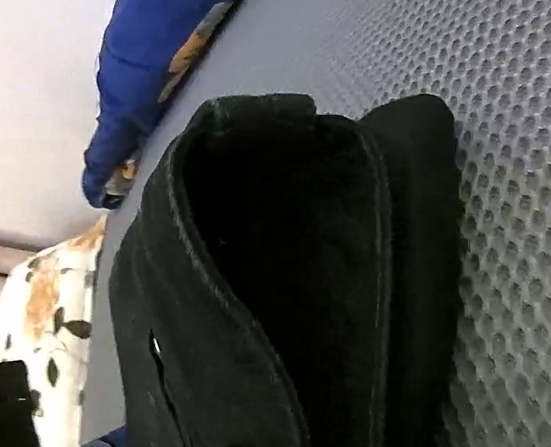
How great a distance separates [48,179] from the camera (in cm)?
94.3

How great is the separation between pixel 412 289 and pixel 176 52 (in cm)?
44.1

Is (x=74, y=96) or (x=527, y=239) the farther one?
(x=74, y=96)

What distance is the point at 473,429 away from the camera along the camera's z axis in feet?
0.292

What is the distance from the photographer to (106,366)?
0.557m

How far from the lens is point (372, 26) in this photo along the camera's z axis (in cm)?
18.2

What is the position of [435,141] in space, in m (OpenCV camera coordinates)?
(0.041, -0.023, 0.120)

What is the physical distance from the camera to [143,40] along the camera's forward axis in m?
0.468

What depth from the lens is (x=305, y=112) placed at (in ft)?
0.362

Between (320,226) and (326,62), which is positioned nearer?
(320,226)

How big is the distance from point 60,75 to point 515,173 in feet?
2.379

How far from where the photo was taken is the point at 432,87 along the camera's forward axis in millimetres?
138

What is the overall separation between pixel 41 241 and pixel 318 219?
1291 mm

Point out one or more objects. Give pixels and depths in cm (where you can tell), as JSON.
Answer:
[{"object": "floral cloth", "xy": [49, 311], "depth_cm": 85.8}, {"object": "pants", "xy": [299, 366]}]

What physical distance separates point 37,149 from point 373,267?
35.50 inches

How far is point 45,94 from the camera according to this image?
27.93 inches

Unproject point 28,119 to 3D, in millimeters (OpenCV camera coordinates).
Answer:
(-436, -205, 767)

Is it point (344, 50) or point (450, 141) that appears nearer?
point (450, 141)
